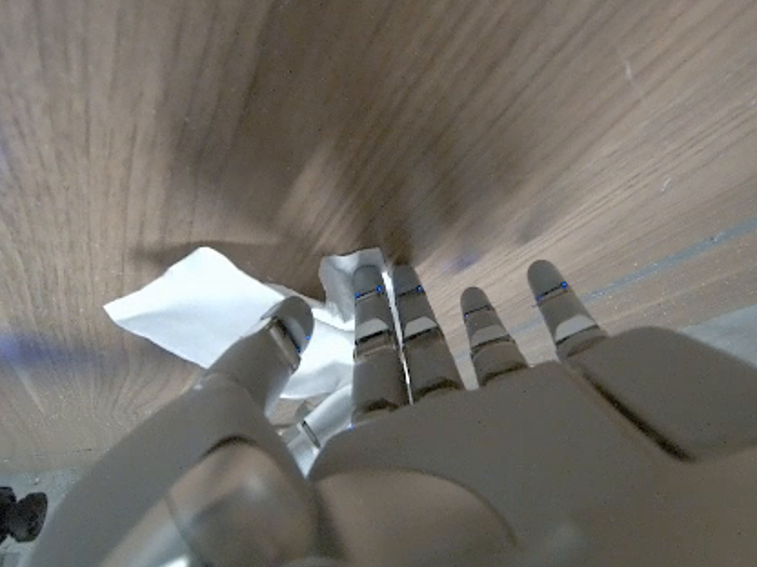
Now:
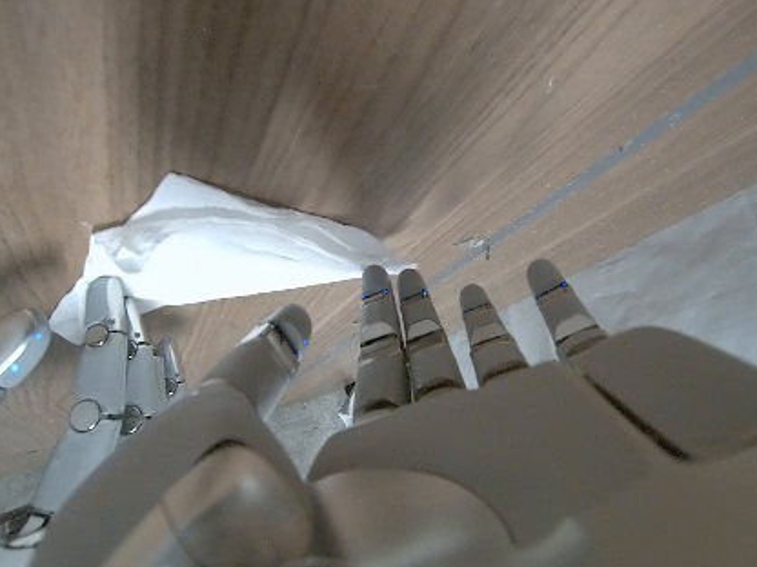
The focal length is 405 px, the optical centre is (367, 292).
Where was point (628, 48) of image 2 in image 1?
[744, 159]
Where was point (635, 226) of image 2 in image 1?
[706, 306]
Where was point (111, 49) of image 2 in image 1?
[344, 143]
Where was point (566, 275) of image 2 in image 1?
hidden
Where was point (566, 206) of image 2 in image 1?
[646, 282]
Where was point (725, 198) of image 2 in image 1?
out of view
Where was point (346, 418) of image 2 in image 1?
hidden
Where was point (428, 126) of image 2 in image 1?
[551, 209]
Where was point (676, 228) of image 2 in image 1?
[745, 312]
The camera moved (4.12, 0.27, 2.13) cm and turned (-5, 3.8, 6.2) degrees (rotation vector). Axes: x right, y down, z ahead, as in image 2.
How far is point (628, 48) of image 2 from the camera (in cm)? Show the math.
Same point in image 1: (744, 159)
Lens distortion: small, but non-square pixels can throw off triangulation
Depth ≈ 15.4 cm
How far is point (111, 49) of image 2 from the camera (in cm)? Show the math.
Same point in image 1: (344, 143)
Lens distortion: small, but non-square pixels can throw off triangulation
Depth ≈ 9.7 cm
